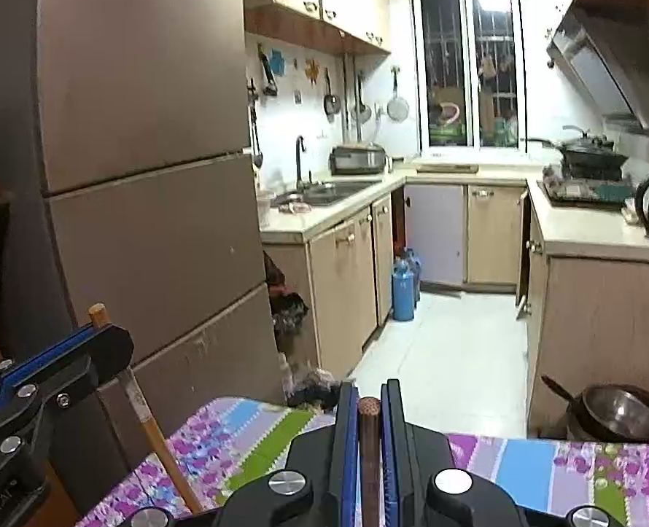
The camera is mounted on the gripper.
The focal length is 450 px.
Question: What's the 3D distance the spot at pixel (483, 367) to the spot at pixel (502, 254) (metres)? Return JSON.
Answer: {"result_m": 0.95}

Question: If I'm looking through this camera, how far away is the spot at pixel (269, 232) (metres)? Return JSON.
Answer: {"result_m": 1.59}

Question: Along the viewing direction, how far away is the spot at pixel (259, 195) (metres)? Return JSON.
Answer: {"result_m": 2.14}

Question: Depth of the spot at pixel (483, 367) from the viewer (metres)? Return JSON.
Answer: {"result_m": 1.99}

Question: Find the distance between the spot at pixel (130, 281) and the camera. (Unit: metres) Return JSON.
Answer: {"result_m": 0.78}

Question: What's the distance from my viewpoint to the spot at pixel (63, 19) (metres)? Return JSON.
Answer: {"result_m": 0.57}

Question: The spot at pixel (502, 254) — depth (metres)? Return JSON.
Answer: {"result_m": 2.67}

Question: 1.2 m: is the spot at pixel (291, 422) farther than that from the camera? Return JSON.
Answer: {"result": false}

